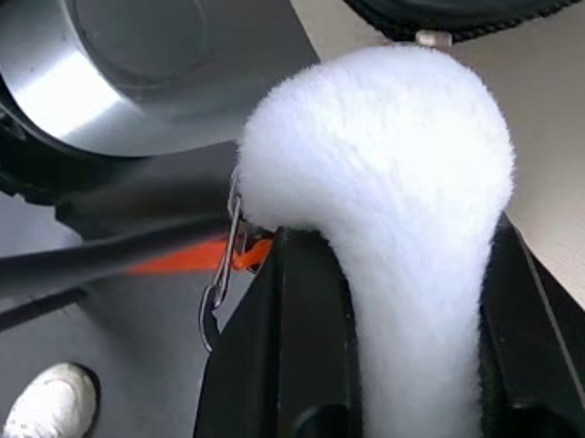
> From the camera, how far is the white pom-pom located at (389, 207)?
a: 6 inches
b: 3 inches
b: 3 inches
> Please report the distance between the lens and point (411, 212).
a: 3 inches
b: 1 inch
a: 3 inches
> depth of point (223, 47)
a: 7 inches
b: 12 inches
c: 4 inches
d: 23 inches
b: 12 inches
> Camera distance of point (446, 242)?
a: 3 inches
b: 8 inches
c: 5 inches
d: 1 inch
a: 3 inches
